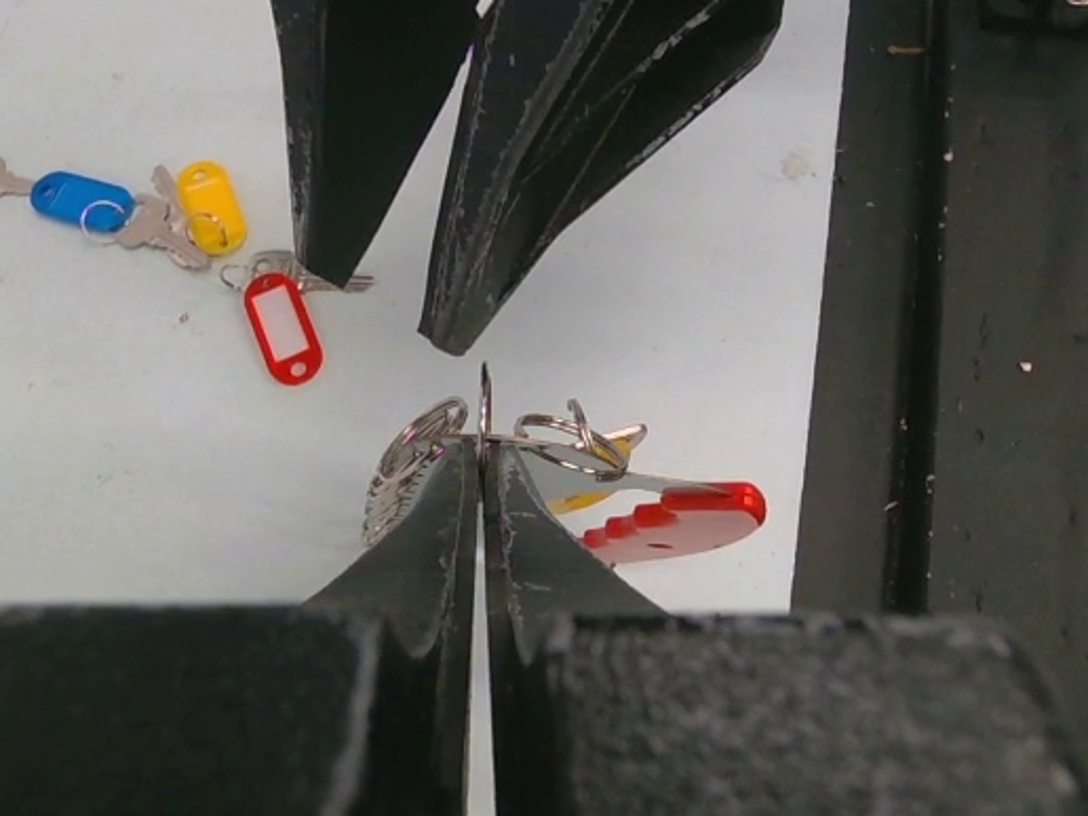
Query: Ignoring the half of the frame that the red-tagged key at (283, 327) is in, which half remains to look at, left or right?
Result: Right.
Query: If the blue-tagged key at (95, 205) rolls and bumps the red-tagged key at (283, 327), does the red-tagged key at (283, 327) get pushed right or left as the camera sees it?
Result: Right.
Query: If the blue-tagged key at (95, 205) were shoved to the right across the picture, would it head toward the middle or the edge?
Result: The middle.
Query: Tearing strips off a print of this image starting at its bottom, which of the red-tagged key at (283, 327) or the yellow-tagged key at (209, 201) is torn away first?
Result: The red-tagged key.
